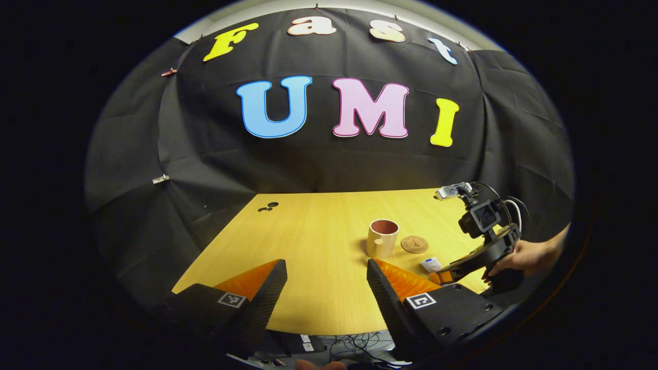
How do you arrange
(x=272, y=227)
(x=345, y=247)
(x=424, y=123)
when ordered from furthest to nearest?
(x=424, y=123) → (x=272, y=227) → (x=345, y=247)

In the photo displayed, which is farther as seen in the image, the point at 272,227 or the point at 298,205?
the point at 298,205

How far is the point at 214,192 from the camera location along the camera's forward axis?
0.683 meters

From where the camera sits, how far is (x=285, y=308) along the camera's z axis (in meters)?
0.253

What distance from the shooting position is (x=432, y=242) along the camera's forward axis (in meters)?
0.433

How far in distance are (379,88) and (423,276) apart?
0.803 metres

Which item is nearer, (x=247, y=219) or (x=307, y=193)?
(x=247, y=219)

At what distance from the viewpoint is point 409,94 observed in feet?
1.922

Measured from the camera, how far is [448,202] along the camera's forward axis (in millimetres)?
686

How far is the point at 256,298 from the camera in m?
0.073

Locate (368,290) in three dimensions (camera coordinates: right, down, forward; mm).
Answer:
(91, 263, 301)

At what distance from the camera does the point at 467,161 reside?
735 millimetres

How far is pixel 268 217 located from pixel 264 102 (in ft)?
1.786

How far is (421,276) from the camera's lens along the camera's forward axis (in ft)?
1.033

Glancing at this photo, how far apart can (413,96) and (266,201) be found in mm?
915

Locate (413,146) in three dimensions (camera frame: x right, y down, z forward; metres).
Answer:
(0.411, -0.235, 0.704)

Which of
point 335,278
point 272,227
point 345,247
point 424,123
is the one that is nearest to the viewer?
point 335,278

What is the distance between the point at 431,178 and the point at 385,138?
383 mm

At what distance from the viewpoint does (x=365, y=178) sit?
0.780 meters

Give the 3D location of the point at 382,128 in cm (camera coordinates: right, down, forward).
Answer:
(23.9, -30.4, 65.8)

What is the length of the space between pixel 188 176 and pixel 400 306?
926 mm

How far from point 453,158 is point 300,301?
1.021 m

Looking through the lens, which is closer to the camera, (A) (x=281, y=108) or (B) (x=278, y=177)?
(A) (x=281, y=108)
